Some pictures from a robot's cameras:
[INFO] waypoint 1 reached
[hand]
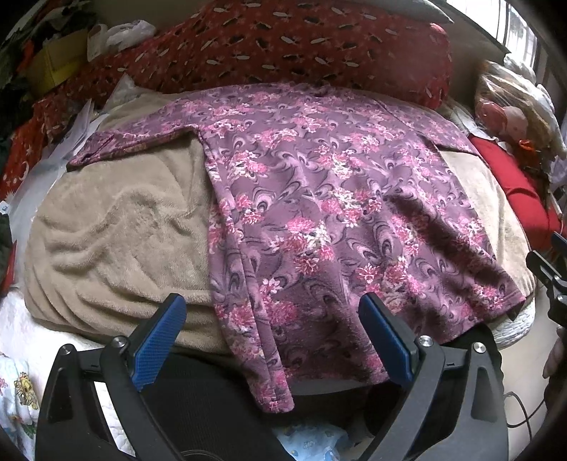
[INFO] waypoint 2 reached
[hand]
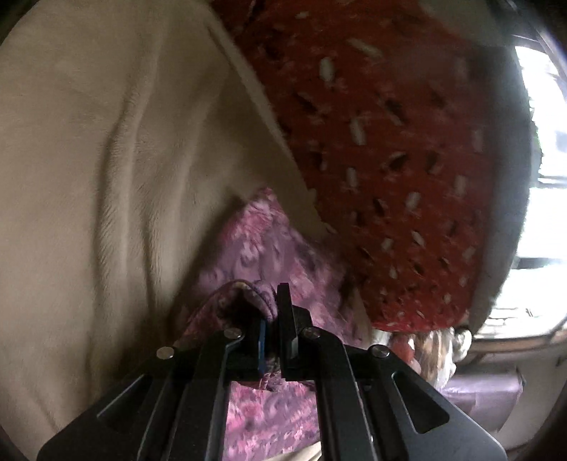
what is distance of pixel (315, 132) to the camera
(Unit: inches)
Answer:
11.0
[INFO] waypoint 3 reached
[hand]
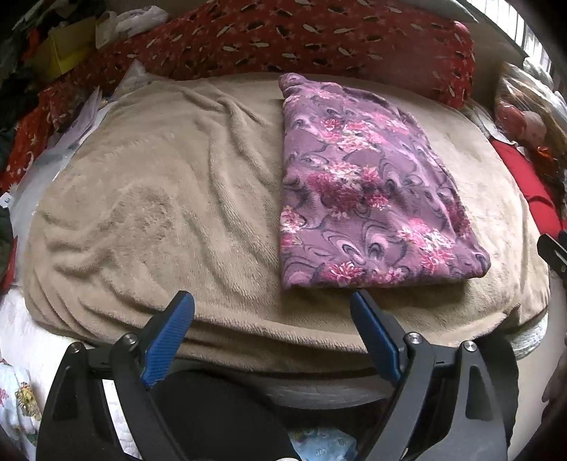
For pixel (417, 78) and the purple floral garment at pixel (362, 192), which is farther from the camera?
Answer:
pixel (417, 78)
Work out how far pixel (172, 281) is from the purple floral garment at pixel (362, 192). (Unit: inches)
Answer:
7.3
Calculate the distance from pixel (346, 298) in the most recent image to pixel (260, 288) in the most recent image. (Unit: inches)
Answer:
2.8
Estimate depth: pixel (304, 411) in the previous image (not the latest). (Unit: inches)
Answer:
8.5
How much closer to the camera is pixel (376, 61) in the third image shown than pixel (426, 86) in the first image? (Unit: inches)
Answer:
2.9
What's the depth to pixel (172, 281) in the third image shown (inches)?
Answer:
6.8
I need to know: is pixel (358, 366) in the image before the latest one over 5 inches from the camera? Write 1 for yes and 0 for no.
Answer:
0
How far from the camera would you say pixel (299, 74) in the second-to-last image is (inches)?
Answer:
8.8
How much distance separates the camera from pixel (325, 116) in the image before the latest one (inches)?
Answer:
10.1
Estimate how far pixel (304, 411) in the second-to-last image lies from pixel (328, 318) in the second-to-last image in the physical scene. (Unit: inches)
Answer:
5.4
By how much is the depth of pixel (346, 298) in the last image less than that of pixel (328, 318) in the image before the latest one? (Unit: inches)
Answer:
3.3
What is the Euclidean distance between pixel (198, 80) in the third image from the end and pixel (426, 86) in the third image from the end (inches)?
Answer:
31.0
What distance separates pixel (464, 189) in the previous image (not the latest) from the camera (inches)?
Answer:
9.2
